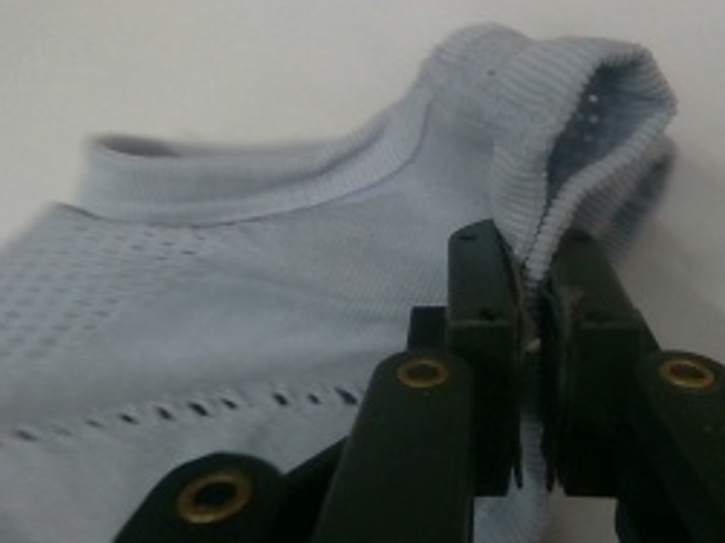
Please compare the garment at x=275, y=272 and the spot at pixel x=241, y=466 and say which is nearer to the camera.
The closer one is the spot at pixel x=241, y=466.
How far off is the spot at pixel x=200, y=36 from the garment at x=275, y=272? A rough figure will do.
That's roughly 3 inches.
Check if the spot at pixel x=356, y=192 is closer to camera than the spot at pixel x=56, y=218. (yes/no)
Yes
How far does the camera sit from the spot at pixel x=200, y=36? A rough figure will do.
Its depth is about 7 inches.
